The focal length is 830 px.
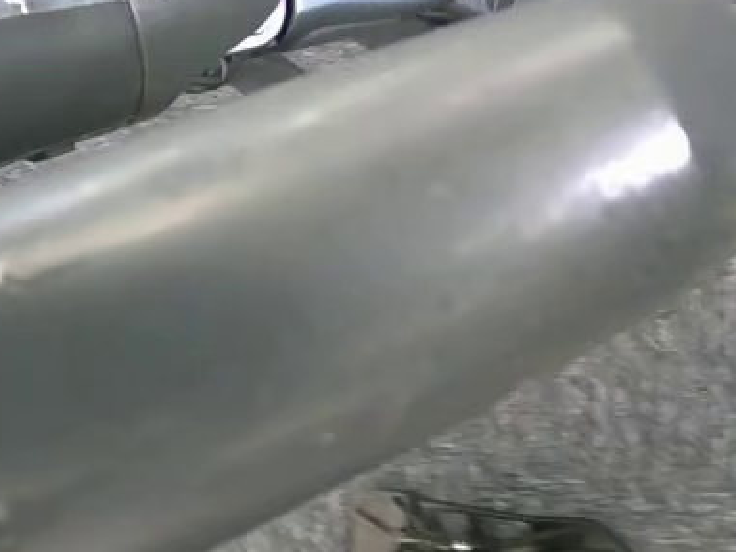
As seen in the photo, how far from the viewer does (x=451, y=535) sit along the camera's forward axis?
0.352m

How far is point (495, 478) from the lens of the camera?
35.5 centimetres

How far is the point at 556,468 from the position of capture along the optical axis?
1.136 feet

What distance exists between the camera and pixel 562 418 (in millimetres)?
344

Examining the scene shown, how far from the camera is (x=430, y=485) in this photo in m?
0.365

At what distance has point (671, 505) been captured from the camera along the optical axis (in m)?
0.332

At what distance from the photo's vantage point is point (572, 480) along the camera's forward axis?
1.130ft
